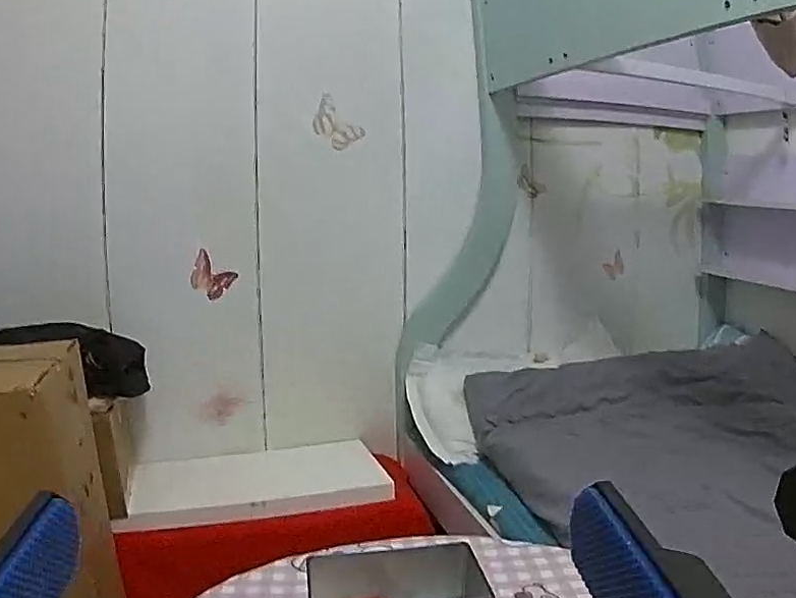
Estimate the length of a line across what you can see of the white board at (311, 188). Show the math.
Real span: about 38.3 cm
Opposite edges: (258, 189), (401, 187)
Span in pixels = sqrt((401 - 258)^2 + (189 - 187)^2) = 143 px
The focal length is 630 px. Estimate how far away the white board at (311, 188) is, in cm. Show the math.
Depth = focal length * real span / span in pixels = 630 * 38.3 / 143 = 168.7 cm
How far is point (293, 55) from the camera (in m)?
1.559
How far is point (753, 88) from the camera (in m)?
1.402
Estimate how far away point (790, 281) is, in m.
1.524
